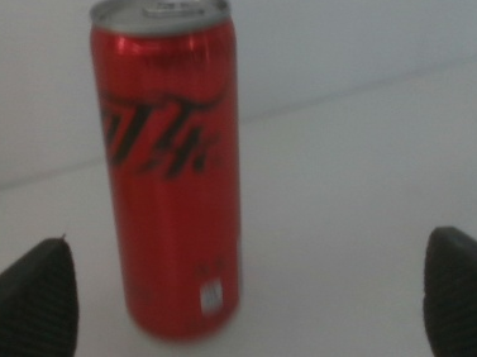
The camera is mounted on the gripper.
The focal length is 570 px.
**What's the straight-line gap from fingertip to the can? Use inches. Tell me briefly.**
Measured at the fingertips, my distance to the can is 3.9 inches.

